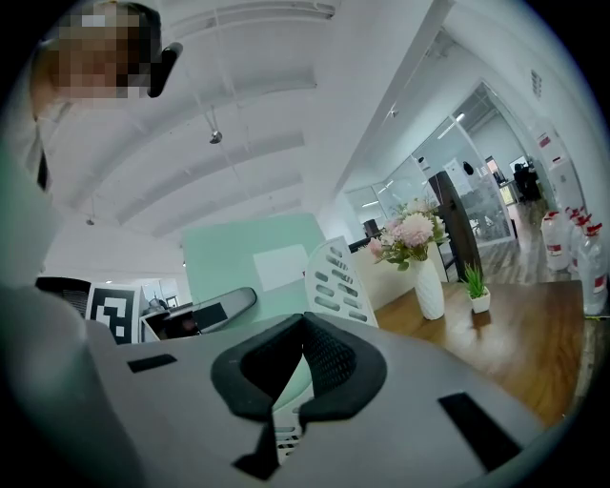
Query: Estimate depth: the spot at x=324, y=188. Round it.
Result: about 3.1 m
Query: Camera distance of the spot at x=416, y=262? Round it.
Result: about 0.3 m
Query: How far away from the viewer does the spot at x=189, y=179 sit? Round it.
Result: about 2.6 m
Query: Given the spot at x=233, y=211 and the spot at x=371, y=185, return the one farther from the camera.
Result: the spot at x=233, y=211
Query: distance from camera to the spot at x=363, y=315? Round it.
Result: about 0.2 m
